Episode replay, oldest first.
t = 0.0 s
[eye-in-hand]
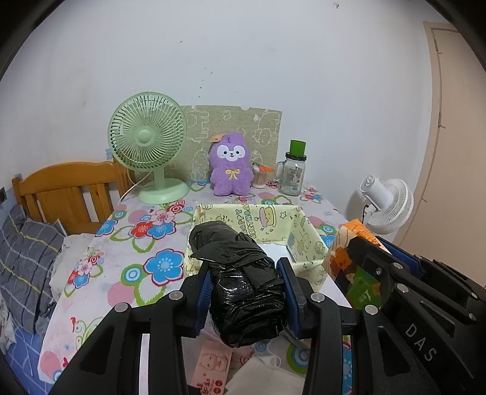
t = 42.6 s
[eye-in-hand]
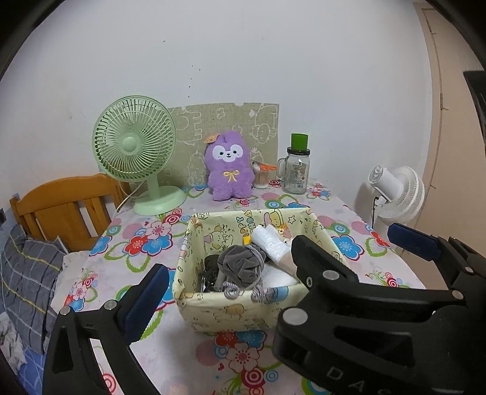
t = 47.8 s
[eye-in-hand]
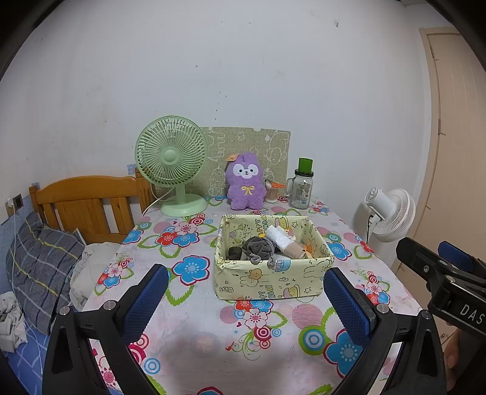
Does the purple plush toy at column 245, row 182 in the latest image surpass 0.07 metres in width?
Yes
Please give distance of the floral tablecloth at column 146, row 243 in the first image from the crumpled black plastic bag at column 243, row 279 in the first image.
The distance from the floral tablecloth at column 146, row 243 in the first image to the crumpled black plastic bag at column 243, row 279 in the first image is 0.347 metres.
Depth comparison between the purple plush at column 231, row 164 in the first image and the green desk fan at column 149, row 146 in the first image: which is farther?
Of the purple plush at column 231, row 164 in the first image and the green desk fan at column 149, row 146 in the first image, the more remote from the camera is the purple plush.
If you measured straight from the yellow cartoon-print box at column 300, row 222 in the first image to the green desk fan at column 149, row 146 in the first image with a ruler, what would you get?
As the crow flies, the yellow cartoon-print box at column 300, row 222 in the first image to the green desk fan at column 149, row 146 in the first image is 0.386 metres.
